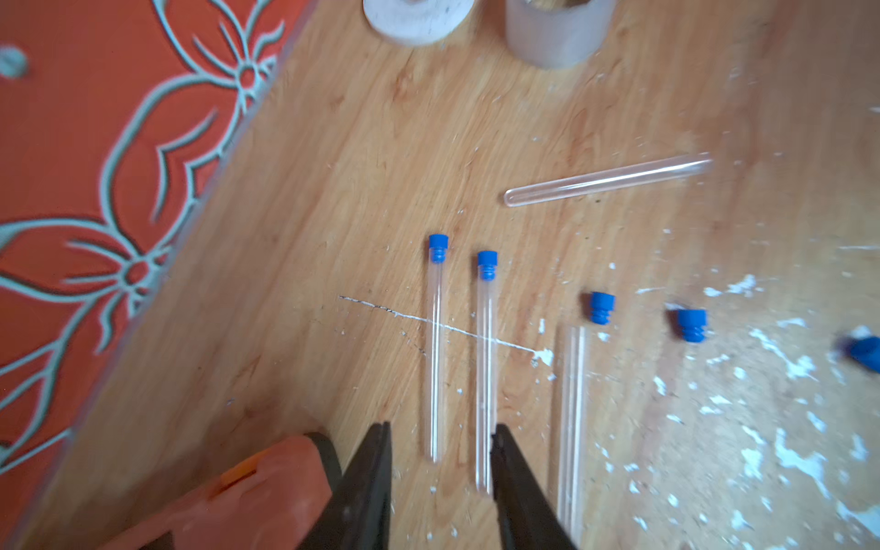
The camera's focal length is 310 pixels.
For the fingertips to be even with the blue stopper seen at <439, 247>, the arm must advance 7 in.
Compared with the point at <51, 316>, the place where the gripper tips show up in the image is lower.
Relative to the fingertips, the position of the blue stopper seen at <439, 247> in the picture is higher.
